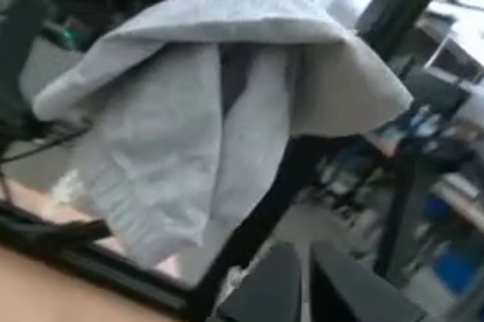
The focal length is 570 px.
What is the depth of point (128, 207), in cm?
29.0
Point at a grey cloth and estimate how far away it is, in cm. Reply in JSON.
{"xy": [232, 70], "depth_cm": 29.7}
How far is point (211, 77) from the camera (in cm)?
28.4
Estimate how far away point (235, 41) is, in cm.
28.9
